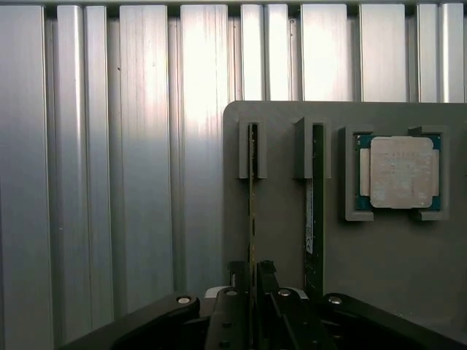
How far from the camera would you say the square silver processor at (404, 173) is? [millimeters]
About 170 millimeters.

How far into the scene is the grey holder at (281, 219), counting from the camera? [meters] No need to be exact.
About 0.18 meters.

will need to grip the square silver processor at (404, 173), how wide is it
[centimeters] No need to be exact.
About 4 centimeters.

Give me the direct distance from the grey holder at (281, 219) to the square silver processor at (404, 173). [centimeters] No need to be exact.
About 8 centimeters.

